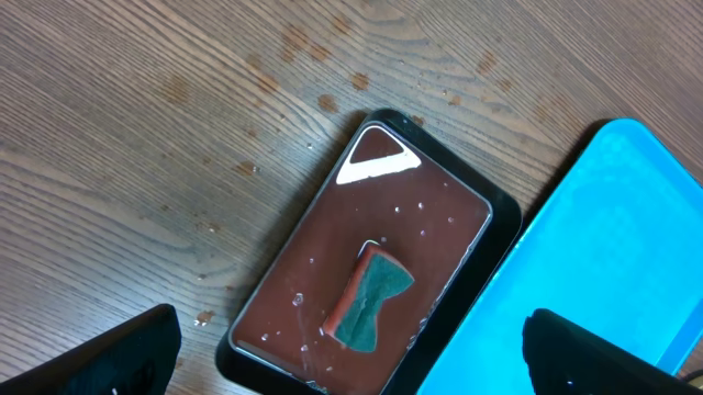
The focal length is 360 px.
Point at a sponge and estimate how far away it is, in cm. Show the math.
Pixel: (381, 279)
Edge pixels: (343, 343), (392, 257)
Span in pixels = √((392 - 343)² + (343 - 257)²) = 99 px
Physical span ≈ 9.6 cm
Distance from the camera = focal length × physical span / span in pixels = 360 × 9.6 / 99 = 34.9 cm
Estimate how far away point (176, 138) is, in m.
0.304
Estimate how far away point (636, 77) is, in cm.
40.6
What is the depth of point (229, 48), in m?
0.305
